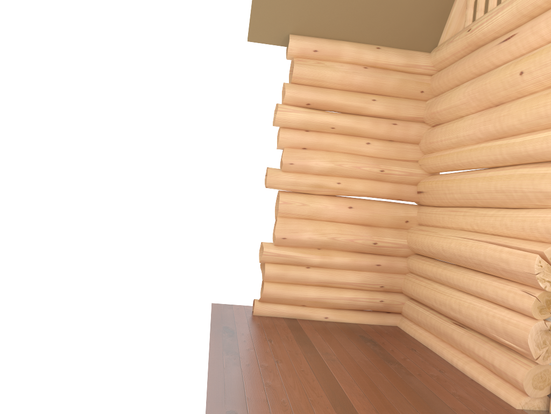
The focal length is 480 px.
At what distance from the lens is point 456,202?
650 cm

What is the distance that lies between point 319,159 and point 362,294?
7.36 feet

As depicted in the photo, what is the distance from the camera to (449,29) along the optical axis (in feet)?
23.9

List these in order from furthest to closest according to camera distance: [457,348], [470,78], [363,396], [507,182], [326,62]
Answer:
[326,62]
[470,78]
[457,348]
[507,182]
[363,396]

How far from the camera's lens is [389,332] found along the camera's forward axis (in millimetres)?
7152

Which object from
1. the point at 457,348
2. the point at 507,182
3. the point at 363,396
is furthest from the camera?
the point at 457,348

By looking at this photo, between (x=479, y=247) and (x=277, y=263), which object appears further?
(x=277, y=263)

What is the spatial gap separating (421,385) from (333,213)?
123 inches

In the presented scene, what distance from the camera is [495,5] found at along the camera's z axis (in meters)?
6.26

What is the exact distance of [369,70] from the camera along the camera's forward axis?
7456 millimetres

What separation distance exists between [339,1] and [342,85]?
122 cm

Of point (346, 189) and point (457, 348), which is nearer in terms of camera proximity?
point (457, 348)

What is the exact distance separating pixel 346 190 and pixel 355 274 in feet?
4.41

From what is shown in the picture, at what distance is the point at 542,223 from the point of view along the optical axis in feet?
15.4

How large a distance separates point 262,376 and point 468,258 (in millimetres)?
2827

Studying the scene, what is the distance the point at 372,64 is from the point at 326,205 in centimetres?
233

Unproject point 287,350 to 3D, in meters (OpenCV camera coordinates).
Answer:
(0.15, 1.74, 5.77)

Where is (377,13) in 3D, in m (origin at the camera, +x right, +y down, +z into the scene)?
(1.54, -2.92, 7.22)

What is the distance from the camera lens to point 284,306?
7479mm

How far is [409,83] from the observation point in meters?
7.50

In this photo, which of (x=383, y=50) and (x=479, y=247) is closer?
(x=479, y=247)

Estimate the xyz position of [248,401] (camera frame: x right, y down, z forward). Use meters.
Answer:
(-0.24, 1.70, 4.18)

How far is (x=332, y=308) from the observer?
7.63 meters
